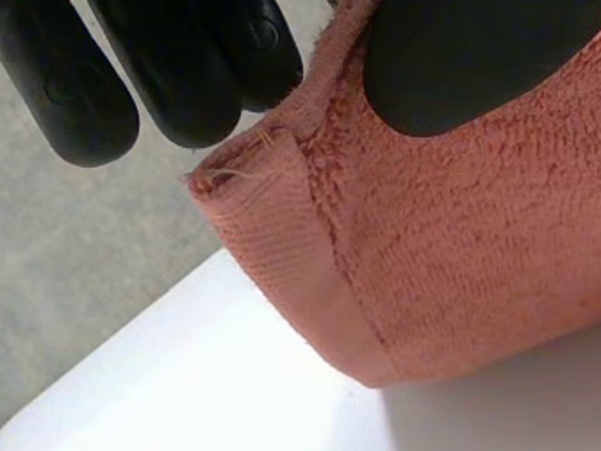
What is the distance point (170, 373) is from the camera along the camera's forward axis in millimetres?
567

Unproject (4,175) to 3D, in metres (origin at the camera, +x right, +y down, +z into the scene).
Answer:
(-0.289, -0.049, 0.670)

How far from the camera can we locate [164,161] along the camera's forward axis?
27.94 inches

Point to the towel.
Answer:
(596, 204)

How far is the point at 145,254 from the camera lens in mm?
723

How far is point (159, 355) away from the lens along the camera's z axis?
60.1cm

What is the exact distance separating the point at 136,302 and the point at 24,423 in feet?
0.503

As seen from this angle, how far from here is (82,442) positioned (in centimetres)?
56.0

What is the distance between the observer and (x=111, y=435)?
54.4 centimetres

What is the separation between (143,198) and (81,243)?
0.250ft

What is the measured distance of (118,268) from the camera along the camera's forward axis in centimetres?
71.8

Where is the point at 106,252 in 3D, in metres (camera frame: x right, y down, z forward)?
(-0.198, 0.026, 0.712)

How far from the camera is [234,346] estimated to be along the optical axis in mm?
547
